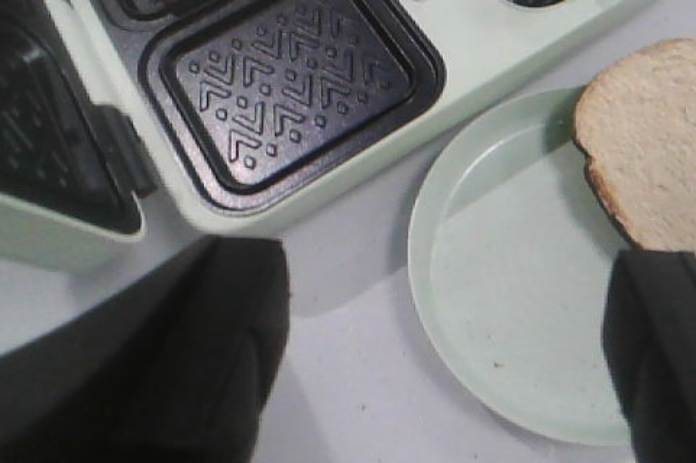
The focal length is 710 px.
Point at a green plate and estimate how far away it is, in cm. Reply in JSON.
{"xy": [514, 242], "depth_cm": 37.6}
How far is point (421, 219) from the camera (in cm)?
37.2
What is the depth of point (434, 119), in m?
0.357
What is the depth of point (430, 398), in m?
0.349
